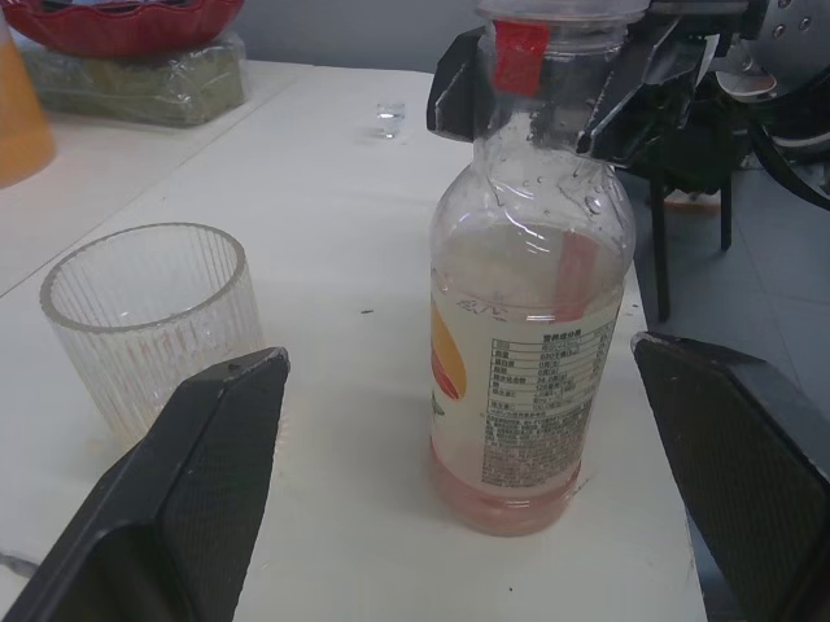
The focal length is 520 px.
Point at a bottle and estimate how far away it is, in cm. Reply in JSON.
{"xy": [532, 232], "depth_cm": 14.0}
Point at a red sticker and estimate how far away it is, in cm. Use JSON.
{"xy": [520, 42], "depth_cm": 11.6}
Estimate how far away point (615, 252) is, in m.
0.14
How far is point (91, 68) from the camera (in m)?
0.50
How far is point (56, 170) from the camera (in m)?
0.45
